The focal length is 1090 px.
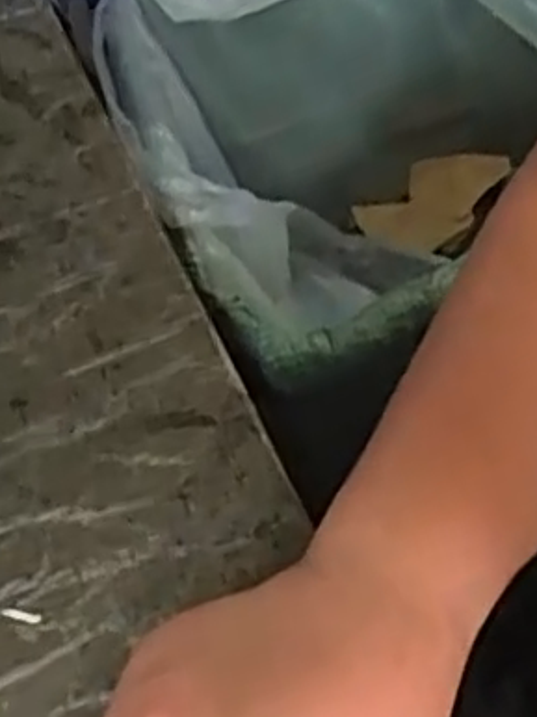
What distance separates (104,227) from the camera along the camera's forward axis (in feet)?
1.566

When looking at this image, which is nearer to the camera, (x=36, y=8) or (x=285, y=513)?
(x=285, y=513)

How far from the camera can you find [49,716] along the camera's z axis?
36.3 centimetres

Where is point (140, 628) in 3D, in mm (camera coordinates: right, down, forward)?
(-43, 89, 375)

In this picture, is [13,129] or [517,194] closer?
[517,194]

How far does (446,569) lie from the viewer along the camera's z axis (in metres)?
0.324

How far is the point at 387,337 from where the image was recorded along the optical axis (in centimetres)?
56.3

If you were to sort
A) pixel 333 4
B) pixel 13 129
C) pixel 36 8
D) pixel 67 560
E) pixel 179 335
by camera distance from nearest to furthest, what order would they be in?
pixel 67 560
pixel 179 335
pixel 13 129
pixel 36 8
pixel 333 4

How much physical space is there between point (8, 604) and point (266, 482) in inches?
3.88

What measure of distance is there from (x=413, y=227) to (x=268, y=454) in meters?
0.628

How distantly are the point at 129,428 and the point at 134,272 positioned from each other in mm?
76

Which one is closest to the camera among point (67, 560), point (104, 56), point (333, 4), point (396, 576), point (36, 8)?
point (396, 576)

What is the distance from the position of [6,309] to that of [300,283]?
0.429 metres

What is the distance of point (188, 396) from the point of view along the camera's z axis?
0.428m

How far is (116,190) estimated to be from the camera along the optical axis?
488mm

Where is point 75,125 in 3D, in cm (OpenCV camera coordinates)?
(-9.3, -11.2, 51.8)

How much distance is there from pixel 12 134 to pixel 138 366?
0.150 meters

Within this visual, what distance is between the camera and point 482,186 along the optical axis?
0.958 metres

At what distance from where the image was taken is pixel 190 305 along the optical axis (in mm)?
453

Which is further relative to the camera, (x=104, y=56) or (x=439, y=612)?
(x=104, y=56)

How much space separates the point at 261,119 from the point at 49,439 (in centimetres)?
46.6

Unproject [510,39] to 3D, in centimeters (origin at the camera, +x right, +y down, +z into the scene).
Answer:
(19.7, -25.9, 87.1)

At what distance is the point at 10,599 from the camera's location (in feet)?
1.259
